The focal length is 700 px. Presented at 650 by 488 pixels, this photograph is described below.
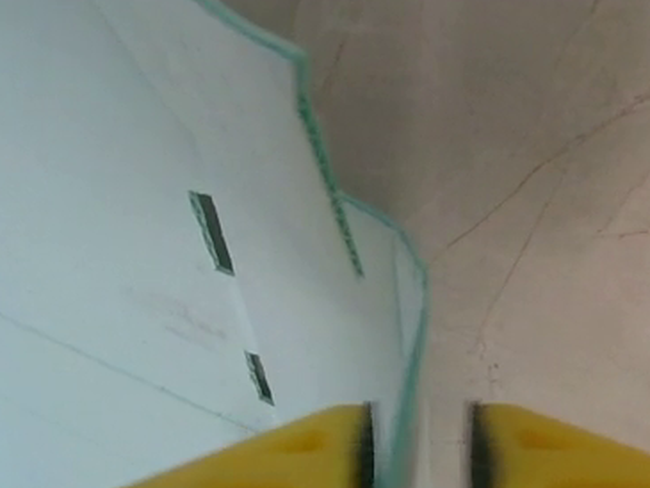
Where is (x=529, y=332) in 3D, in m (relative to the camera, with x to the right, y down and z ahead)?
(0.036, 0.016, 0.123)

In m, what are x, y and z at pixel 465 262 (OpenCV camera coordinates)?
(0.025, 0.003, 0.122)

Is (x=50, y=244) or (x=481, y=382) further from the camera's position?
(x=50, y=244)

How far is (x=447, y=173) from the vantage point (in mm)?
114

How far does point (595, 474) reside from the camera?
6.9 centimetres

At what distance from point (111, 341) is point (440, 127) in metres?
0.114

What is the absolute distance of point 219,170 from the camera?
133 millimetres

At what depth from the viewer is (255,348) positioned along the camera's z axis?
0.515 feet

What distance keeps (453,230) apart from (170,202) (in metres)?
0.059

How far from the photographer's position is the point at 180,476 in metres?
0.074

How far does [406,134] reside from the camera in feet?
0.376

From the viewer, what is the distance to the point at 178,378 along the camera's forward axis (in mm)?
180

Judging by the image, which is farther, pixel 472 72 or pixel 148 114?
pixel 148 114

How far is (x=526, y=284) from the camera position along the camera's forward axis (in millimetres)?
118

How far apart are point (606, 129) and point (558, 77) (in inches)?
0.40

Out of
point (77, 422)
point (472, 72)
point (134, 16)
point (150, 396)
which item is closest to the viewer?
point (472, 72)

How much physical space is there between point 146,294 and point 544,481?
0.117 m

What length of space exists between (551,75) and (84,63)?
0.289ft

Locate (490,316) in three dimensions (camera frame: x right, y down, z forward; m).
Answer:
(0.030, 0.013, 0.126)

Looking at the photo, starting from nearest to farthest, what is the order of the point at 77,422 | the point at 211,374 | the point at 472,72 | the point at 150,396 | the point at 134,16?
1. the point at 472,72
2. the point at 134,16
3. the point at 211,374
4. the point at 150,396
5. the point at 77,422

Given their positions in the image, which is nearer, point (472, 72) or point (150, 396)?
point (472, 72)

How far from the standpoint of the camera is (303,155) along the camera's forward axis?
12.2cm

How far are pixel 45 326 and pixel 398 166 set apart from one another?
125 millimetres
